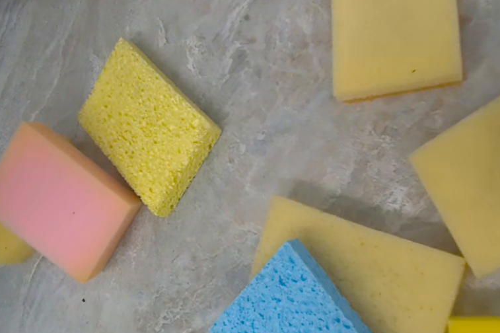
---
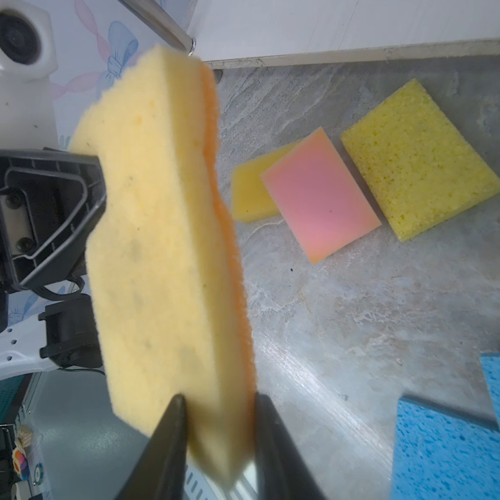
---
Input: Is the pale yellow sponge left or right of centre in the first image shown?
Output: Left
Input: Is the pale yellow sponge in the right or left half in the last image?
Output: Right
